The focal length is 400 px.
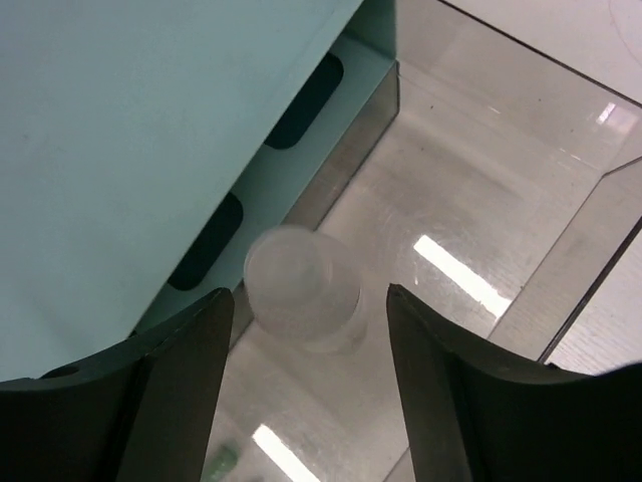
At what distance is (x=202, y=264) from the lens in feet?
0.818

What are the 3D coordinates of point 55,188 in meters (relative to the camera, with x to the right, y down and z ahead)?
(-0.132, -0.027, 0.194)

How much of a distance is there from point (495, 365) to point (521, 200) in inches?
10.29

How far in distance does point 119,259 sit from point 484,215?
0.252 metres

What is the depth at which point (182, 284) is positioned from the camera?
0.822 feet

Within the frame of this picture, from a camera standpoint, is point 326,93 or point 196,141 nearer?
point 196,141

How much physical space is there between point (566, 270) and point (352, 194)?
170 millimetres

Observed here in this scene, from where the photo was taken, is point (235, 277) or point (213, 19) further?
point (235, 277)

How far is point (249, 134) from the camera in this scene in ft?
0.576

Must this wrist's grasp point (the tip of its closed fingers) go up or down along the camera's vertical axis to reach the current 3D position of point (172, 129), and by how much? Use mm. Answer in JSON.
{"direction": "up", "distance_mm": 73}

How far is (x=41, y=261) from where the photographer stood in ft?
0.624

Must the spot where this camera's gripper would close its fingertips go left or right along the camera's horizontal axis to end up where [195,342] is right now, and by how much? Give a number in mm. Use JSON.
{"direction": "left", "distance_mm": 29}

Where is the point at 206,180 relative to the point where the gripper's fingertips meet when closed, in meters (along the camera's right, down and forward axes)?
(-0.047, -0.048, 0.028)

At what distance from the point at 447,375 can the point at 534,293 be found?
249 mm

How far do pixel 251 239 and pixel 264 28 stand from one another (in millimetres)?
117

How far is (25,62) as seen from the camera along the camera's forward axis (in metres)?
0.207

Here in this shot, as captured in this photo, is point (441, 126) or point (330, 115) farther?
point (441, 126)

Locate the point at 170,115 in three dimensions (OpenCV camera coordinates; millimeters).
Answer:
(-72, -60, 186)

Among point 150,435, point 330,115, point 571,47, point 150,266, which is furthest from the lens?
point 571,47

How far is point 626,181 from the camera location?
288 mm

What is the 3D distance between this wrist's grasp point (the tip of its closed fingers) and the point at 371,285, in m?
0.172

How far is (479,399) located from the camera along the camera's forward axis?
0.063m

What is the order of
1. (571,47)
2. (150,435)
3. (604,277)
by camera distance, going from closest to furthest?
(150,435)
(604,277)
(571,47)

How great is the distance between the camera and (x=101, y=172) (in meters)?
0.189

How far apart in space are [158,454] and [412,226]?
26.1 cm

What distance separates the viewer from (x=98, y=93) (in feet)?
0.640

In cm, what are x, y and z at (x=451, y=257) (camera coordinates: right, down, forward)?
(9.9, 1.1, 30.6)
